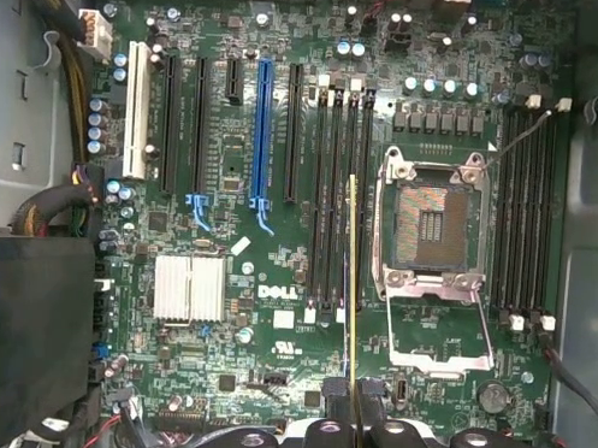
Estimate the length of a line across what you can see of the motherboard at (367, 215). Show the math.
Real size ~ 30.7 cm
Edges: (106, 210), (561, 219)
Size in the image = sqrt((561 - 106)**2 + (219 - 210)**2) = 455 px
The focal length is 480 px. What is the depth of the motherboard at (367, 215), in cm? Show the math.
Distance from the camera = focal length * real size / size in the image = 480 * 30.7 / 455 = 32.4 cm
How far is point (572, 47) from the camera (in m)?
0.318
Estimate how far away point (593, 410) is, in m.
0.257
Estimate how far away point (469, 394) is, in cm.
32.5
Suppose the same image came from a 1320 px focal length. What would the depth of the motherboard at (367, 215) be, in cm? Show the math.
Distance from the camera = focal length * real size / size in the image = 1320 * 30.7 / 455 = 89.1 cm
